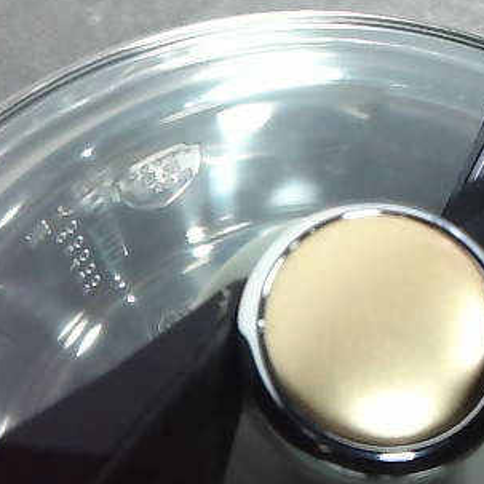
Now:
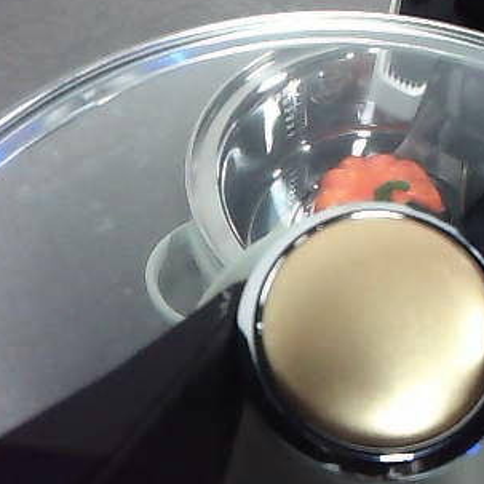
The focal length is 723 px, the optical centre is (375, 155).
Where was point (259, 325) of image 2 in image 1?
moved
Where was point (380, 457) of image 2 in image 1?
moved
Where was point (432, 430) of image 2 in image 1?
moved
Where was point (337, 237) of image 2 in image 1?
moved
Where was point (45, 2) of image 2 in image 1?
out of view
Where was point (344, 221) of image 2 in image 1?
moved
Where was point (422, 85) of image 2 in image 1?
out of view
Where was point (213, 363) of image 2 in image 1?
on the gripper
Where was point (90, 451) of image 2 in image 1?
on the gripper
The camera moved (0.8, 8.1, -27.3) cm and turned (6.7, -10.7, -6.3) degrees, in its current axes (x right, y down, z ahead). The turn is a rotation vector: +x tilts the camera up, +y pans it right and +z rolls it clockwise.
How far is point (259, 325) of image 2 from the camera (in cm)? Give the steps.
Match in image 1: it moved, so can't triangulate
Depth by eye ≈ 10.5 cm
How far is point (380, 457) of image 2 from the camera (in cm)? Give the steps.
Match in image 1: it moved, so can't triangulate
Depth by eye ≈ 9.6 cm
